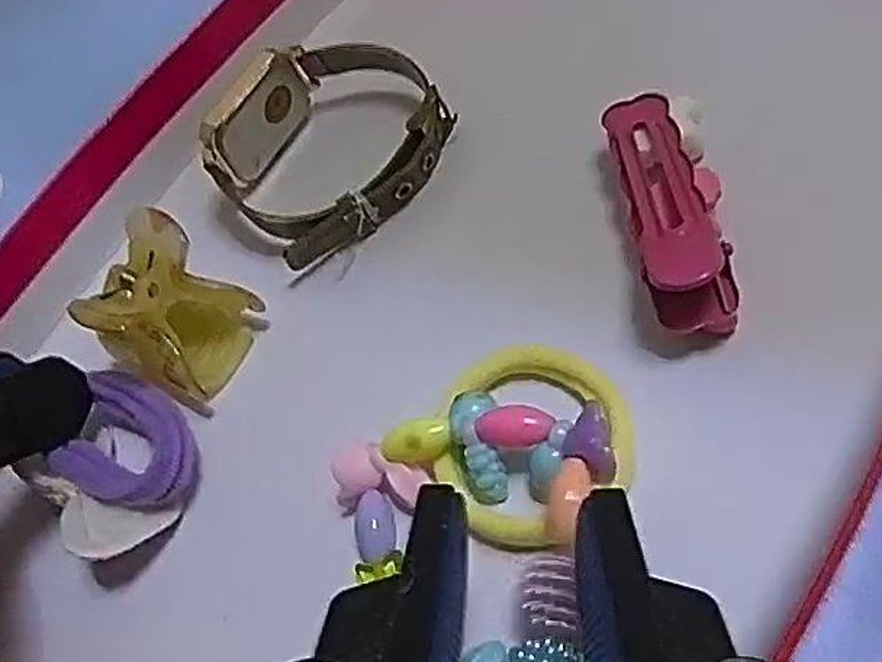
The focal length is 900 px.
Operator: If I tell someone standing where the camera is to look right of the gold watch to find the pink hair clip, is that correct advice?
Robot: Yes
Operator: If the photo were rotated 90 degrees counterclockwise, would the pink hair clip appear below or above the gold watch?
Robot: Above
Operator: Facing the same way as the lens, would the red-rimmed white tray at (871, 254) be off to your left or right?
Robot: Right
